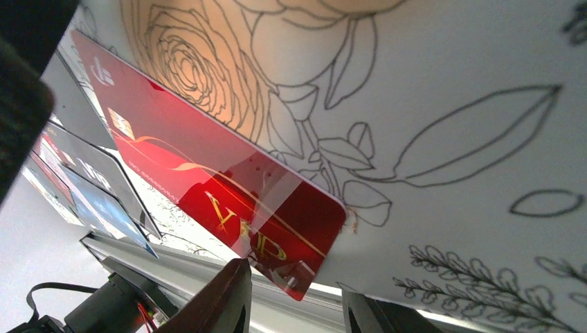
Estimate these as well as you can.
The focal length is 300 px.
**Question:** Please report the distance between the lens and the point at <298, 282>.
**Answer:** 83 mm.

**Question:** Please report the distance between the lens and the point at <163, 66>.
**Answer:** 63 mm.

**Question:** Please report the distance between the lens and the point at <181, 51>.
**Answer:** 56 mm.

